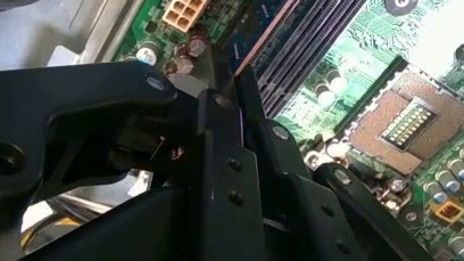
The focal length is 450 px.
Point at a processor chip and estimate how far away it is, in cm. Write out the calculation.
Position in the image: (405, 127)
Endpoints: (374, 157), (442, 89)
Apparent size = sqrt((442 - 374)^2 + (157 - 89)^2) = 96 px
Physical size: about 3.9 cm
Distance = focal length * physical size / apparent size = 450 * 3.9 / 96 = 18.3 cm
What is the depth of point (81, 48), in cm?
19.0
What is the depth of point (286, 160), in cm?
11.5
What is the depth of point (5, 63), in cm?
19.4
